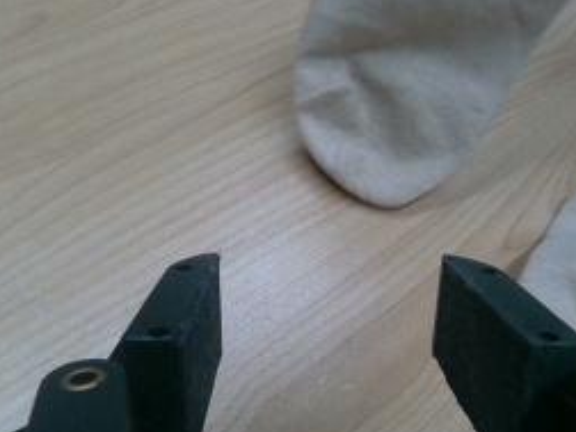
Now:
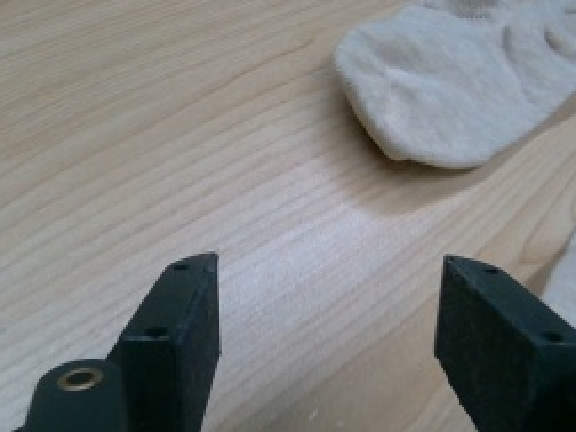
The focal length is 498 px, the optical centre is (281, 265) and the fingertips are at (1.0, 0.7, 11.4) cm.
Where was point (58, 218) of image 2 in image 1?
[92, 214]
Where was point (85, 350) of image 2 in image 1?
[114, 332]
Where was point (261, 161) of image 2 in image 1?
[271, 163]
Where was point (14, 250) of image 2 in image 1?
[56, 242]
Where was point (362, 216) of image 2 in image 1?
[361, 210]
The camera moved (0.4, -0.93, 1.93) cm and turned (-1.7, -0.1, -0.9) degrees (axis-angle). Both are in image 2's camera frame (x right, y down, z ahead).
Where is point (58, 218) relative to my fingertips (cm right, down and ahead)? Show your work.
Match in image 1: (92, 214)
Lens distortion: small
Corrected for the turn = (92, 214) rotated by (1.7, 0.1, 0.9) degrees = (93, 196)
Shift in x = 93 − 58 = 35 px
Pixels from centre = 93 − 281 = -188 px
Depth = (focal length × move right − pixels from centre × move ahead) ÷ shift = (498 × 0.4 − (-188) × 1.93) ÷ 35 = (199.2 − (-362.84)) ÷ 35 = 562.04 ÷ 35 = 16.1 cm
Right of the camera = (x − centre x) × depth ÷ focal length = (58 − 281) × 16.1 ÷ 498 = -7.2 cm
Down from the camera = (y − centre y) × depth ÷ focal length = (218 − 265) × 16.1 ÷ 498 = -1.5 cm
Offset = (right, down, depth) − fingertips = (-7.2, -1.5, 16.1) − (1.0, 0.7, 11.4) = (-8.2, -2.2, 4.7) cm
Would the fingertips close on that exact spot? no
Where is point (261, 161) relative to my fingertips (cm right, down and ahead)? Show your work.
Match in image 1: (271, 163)
Lens distortion: small
Corrected for the turn = (271, 163) rotated by (1.7, 0.1, 0.9) degrees = (274, 147)
Shift in y = 147 − 161 = -14 px
Pixels from centre = 147 − 265 = -118 px
Depth = (focal length × move down − pixels from centre × move ahead) ÷ shift = (498 × (-0.93) − (-118) × 1.93) ÷ (-14) = (-463.14 − (-227.74)) ÷ (-14) = -235.4 ÷ (-14) = 16.8 cm
Right of the camera = (x − centre x) × depth ÷ focal length = (261 − 281) × 16.8 ÷ 498 = -0.7 cm
Down from the camera = (y − centre y) × depth ÷ focal length = (161 − 265) × 16.8 ÷ 498 = -3.5 cm
Offset = (right, down, depth) − fingertips = (-0.7, -3.5, 16.8) − (1.0, 0.7, 11.4) = (-1.7, -4.2, 5.4) cm
Would the fingertips close on that exact spot? no
